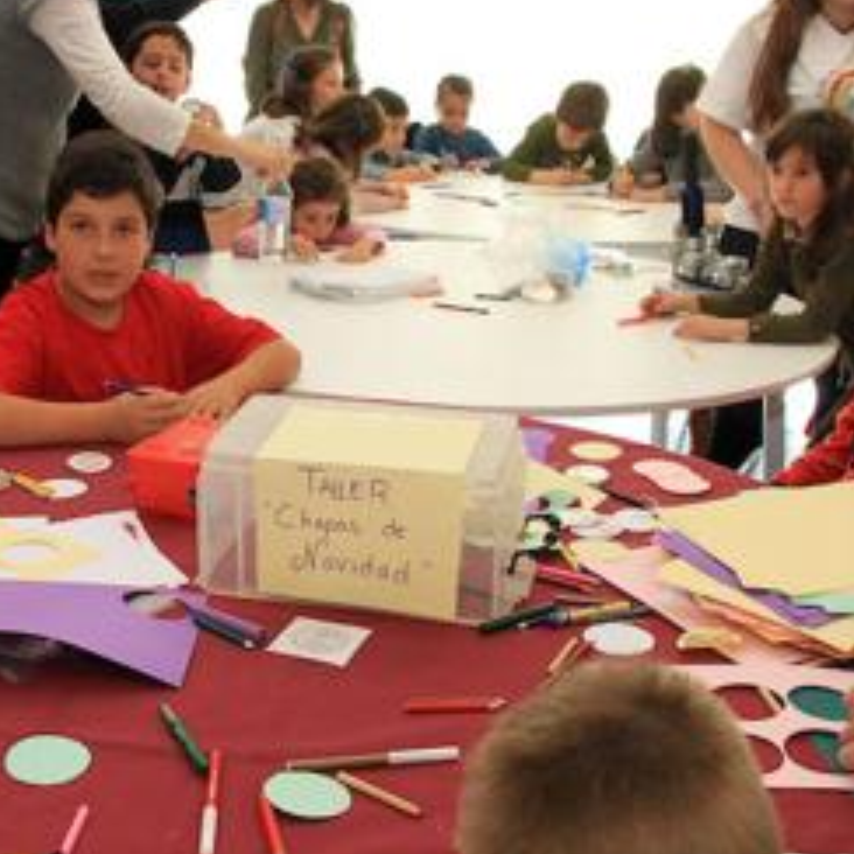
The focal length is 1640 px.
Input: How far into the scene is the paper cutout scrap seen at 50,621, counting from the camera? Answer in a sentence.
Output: The paper cutout scrap seen at 50,621 has a depth from the camera of 1.6 m.
